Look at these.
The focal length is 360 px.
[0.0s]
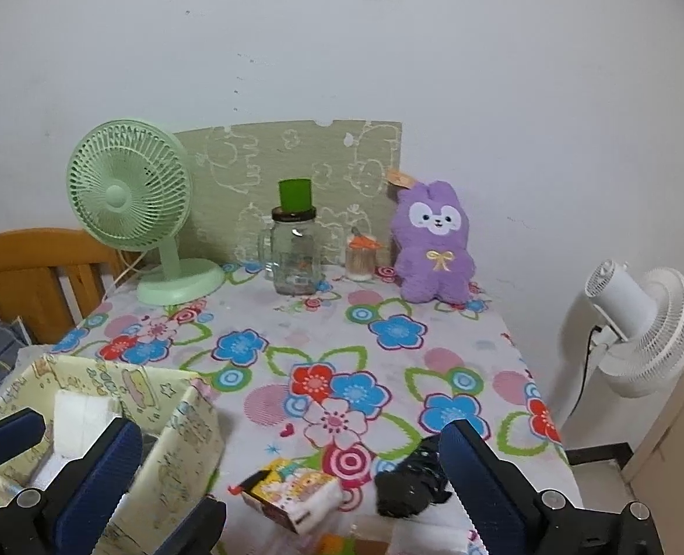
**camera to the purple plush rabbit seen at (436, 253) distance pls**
Around 57 centimetres.

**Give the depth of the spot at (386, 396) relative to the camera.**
Around 38 centimetres.

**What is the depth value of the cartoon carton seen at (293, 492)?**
Around 22 centimetres.

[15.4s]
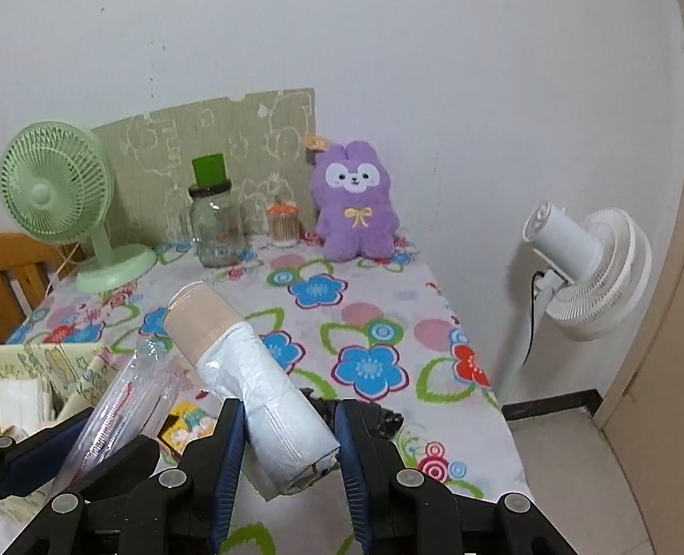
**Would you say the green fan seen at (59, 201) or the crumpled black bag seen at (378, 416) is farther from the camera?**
The green fan.

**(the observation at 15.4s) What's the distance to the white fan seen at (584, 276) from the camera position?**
Around 59 centimetres.

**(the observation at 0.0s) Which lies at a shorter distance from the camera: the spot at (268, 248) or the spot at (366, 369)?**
The spot at (366, 369).

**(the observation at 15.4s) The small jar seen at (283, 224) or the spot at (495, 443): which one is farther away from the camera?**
The small jar seen at (283, 224).

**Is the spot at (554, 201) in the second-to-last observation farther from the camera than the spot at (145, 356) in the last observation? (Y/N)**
Y.

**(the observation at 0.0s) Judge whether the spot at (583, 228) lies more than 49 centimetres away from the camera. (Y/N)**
Y.

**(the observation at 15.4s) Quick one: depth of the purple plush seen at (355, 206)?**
Around 57 centimetres.

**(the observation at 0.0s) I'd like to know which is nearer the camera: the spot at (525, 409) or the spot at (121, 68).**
The spot at (525, 409).

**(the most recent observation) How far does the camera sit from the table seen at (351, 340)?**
Around 41 centimetres.

